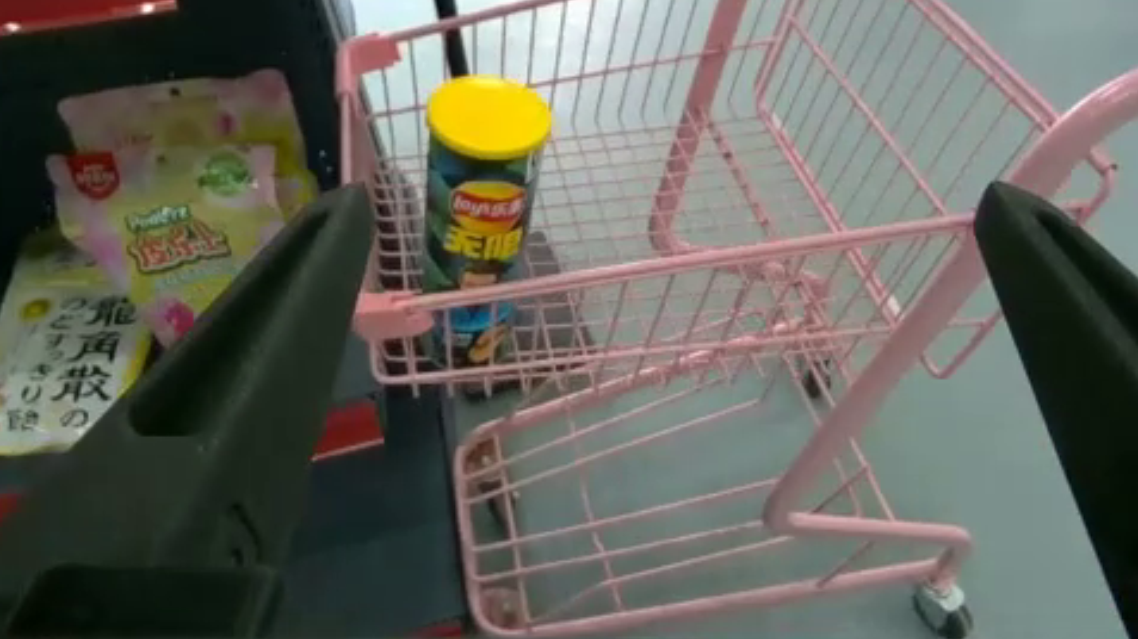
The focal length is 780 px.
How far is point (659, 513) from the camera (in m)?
1.070
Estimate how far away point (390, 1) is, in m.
1.940
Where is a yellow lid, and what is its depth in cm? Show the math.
Location: (487, 115)
Endpoints: (428, 118), (549, 118)
Size in the image = 549 − 428 = 121 px
True size ≈ 6.7 cm
Depth = focal length × true size ÷ size in the image = 780 × 6.7 ÷ 121 = 43.2 cm
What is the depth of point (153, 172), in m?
0.587
